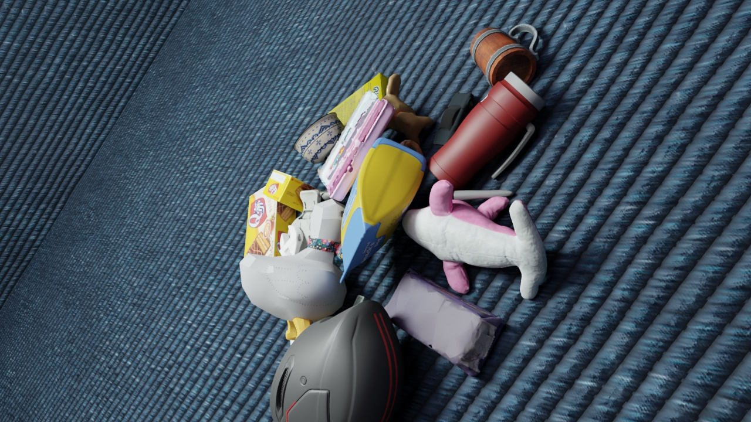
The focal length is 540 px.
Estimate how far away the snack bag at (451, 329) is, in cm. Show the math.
Edge pixels: (391, 295), (490, 349)
True span: about 17.0 cm
Span in the image = sqrt((490 - 391)^2 + (349 - 295)^2) = 113 px
Depth = focal length * true span / span in the image = 540 * 17.0 / 113 = 81.2 cm
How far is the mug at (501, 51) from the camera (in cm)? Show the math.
Edge pixels: (470, 46), (541, 46)
True span: about 12.2 cm
Span in the image = 541 - 470 = 71 px
Depth = focal length * true span / span in the image = 540 * 12.2 / 71 = 92.8 cm
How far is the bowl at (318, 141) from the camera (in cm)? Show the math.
Edge pixels: (336, 114), (302, 156)
True span: about 11.3 cm
Span in the image = sqrt((336 - 302)^2 + (156 - 114)^2) = 54 px
Depth = focal length * true span / span in the image = 540 * 11.3 / 54 = 113.0 cm
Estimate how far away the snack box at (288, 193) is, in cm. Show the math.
Edge pixels: (263, 188), (303, 209)
True span: about 9.7 cm
Span in the image = sqrt((303 - 263)^2 + (209 - 188)^2) = 45 px
Depth = focal length * true span / span in the image = 540 * 9.7 / 45 = 116.4 cm
